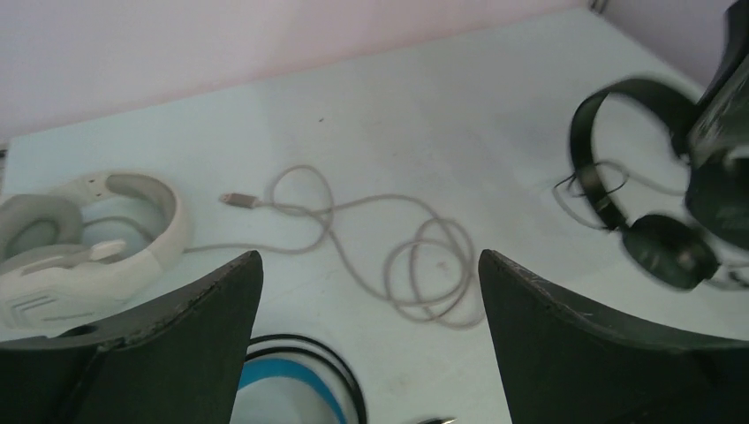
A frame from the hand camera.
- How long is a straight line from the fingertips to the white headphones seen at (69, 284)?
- Approx. 35.3 cm.
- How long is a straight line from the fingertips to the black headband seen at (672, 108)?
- Approx. 23.2 cm.
